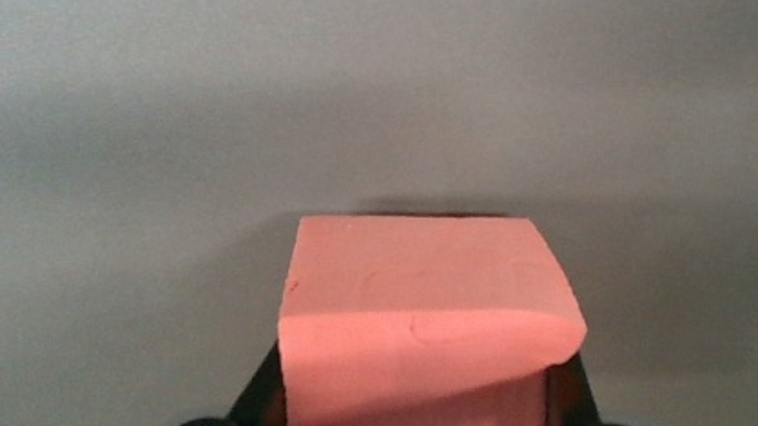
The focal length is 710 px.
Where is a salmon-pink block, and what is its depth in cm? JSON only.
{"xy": [425, 327], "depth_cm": 13.4}
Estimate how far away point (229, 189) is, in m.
0.203
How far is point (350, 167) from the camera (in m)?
0.203
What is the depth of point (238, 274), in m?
0.210
